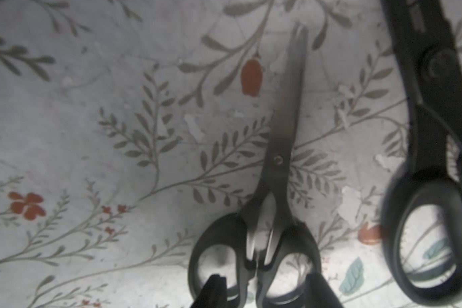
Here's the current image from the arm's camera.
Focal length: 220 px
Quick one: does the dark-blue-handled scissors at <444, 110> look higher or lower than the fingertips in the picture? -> higher
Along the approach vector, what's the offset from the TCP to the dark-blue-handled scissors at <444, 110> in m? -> about 0.007 m
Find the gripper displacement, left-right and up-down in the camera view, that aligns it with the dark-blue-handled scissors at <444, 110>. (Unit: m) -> 0.057 m to the right, 0.068 m up
